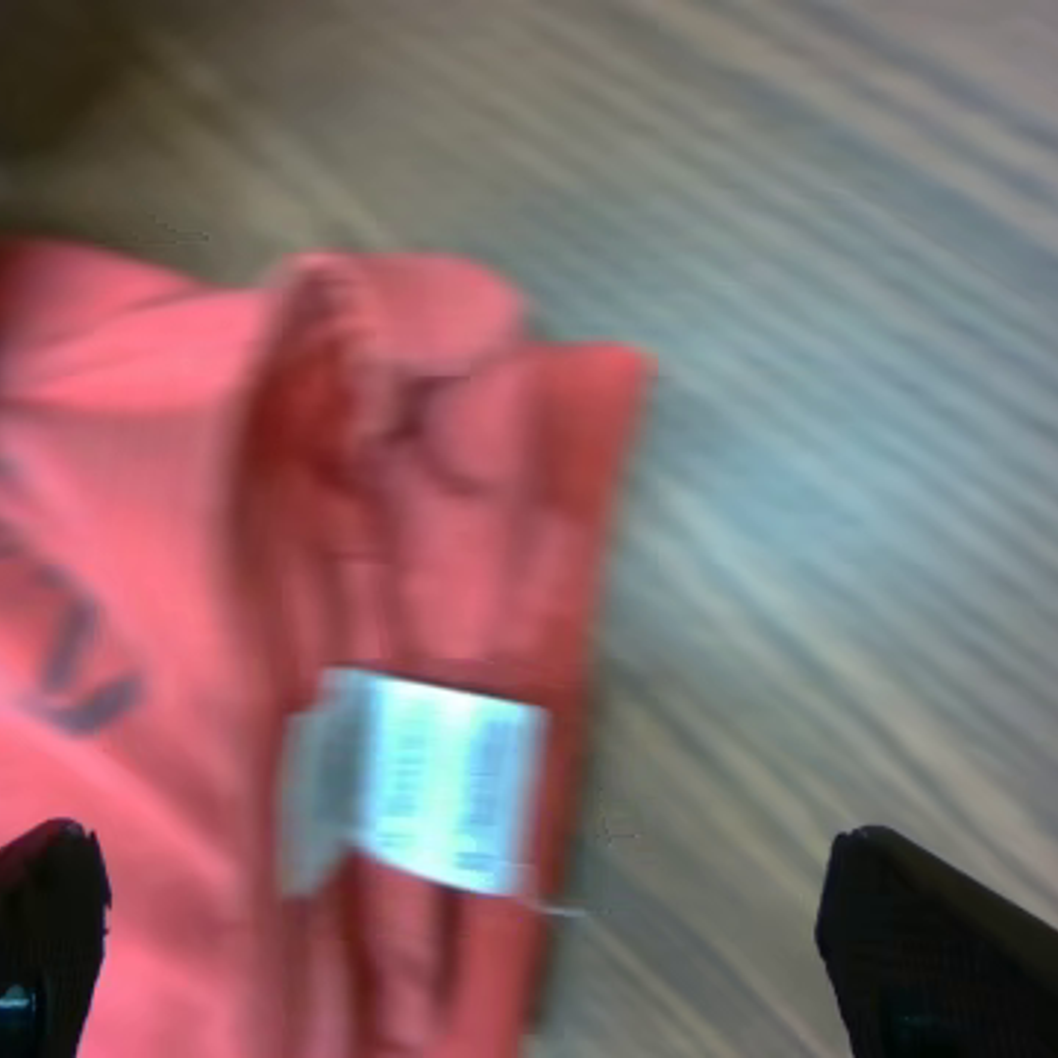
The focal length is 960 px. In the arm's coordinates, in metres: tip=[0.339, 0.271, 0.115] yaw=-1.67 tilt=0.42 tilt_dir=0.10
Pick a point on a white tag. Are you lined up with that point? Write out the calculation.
White tag: pixel (454, 745)
Spot straight below the gripper: (509, 677)
Offset right in the image ≈ -0.011 m
Offset up in the image ≈ -0.012 m
Image right, in the arm's axes = (cos(yaw), sin(yaw)) = (cos(-1.67), sin(-1.67)) = (-0.099, -0.995)
Image up, in the arm's axes = (-sin(yaw), cos(yaw)) = (0.995, -0.099)
Move = offset right × image right + offset up × image up = -0.011 × (-0.099, -0.995) + (-0.012) × (0.995, -0.099) = (-0.011, 0.012) m
Goal = tip + move = (0.339, 0.271) + (-0.011, 0.012) = (0.328, 0.283) m
Length of the move = √((-0.011)² + 0.012²) = 0.016 m
Lined up (within 0.02 m)? 0.016 < 0.02, so yes
